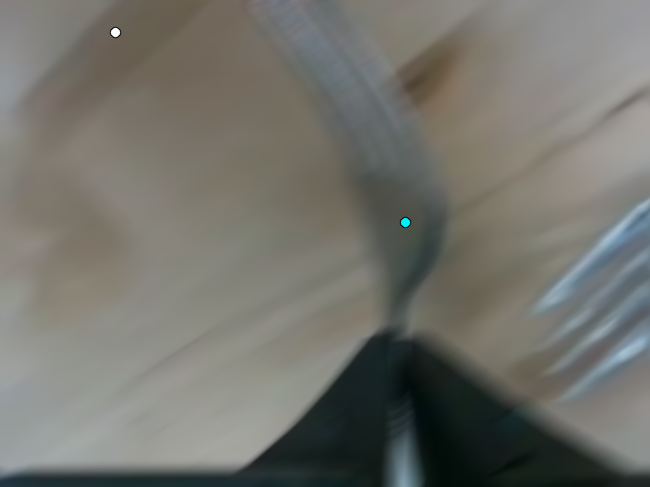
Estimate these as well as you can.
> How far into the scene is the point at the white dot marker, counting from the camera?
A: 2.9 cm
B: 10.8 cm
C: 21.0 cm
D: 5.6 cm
B: 10.8 cm
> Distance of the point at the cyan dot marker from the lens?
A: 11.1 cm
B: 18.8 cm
A: 11.1 cm
